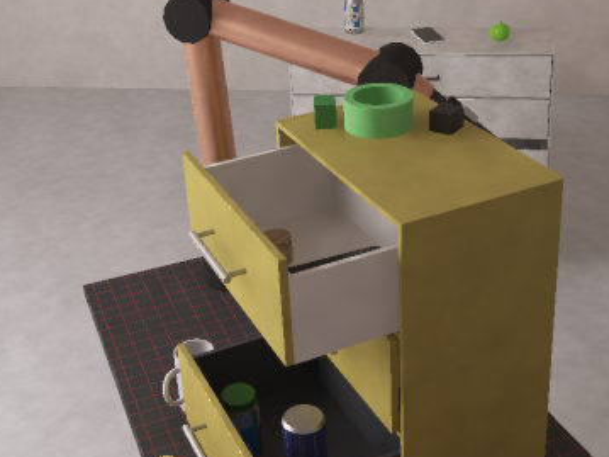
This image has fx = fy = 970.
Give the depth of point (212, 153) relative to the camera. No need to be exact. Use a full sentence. From the viewpoint of this photo, point (212, 153) is 1.9 m away.
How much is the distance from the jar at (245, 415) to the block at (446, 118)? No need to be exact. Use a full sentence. A straight line from the jar at (245, 415) to the block at (446, 118) would be 0.5 m long.
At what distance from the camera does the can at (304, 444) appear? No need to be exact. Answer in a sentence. The camera's distance to the can at (304, 444) comes out to 1.5 m.
